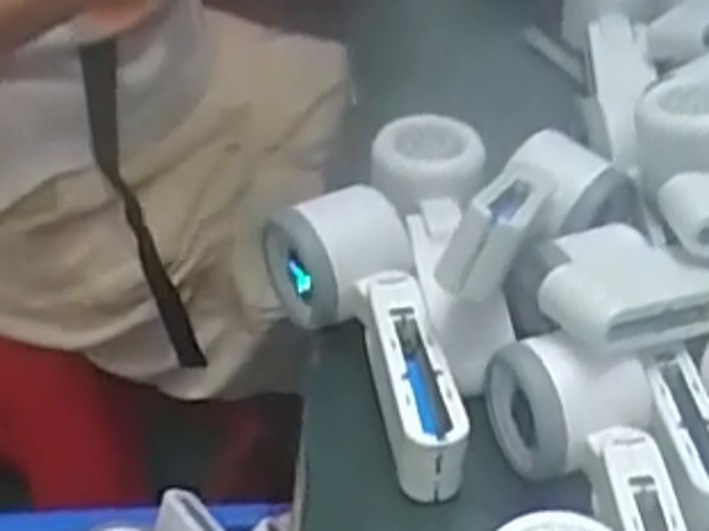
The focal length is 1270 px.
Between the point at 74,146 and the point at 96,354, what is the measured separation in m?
0.178

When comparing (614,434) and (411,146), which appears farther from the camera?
(411,146)

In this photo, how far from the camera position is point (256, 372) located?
109.5cm

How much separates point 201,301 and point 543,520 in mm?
607

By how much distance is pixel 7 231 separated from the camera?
3.087ft

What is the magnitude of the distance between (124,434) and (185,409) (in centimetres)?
7.3

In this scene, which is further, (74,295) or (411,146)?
(74,295)

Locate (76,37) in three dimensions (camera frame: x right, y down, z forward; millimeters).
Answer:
(-192, -160, 945)

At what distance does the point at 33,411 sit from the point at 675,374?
29.05 inches

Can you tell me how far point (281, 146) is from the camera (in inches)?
43.76

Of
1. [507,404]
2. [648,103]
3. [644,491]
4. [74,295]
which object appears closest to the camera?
[644,491]

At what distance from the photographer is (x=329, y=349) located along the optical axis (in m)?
0.590

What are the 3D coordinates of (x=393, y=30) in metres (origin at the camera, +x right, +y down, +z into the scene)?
(0.025, -0.146, 0.805)

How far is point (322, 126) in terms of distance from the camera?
111.4 centimetres

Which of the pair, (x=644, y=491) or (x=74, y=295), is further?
(x=74, y=295)

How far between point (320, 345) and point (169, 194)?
43.5cm

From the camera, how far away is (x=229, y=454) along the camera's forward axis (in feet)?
3.996

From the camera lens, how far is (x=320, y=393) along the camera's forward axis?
0.583 meters

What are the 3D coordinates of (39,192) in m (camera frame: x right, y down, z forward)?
(-0.215, -0.050, 0.929)

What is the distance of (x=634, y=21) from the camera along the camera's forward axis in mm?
811

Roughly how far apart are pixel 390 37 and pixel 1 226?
0.317 meters

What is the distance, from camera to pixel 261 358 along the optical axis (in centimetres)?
106.9

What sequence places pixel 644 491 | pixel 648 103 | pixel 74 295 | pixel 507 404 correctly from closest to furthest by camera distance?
1. pixel 644 491
2. pixel 507 404
3. pixel 648 103
4. pixel 74 295
